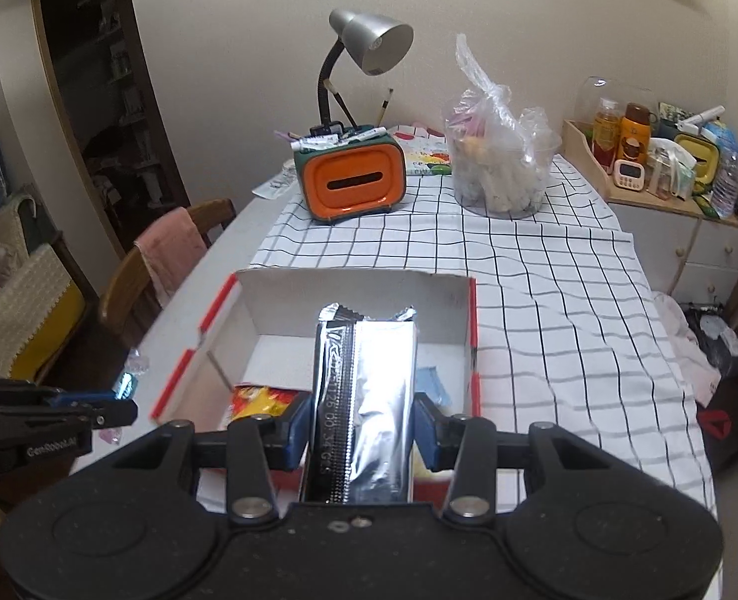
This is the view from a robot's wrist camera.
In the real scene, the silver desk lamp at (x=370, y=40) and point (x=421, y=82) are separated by 342 mm, point to point.
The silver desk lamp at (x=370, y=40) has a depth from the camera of 577 mm.
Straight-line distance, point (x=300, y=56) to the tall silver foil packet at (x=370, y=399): 1032 mm.
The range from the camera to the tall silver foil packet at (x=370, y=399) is 129 mm.
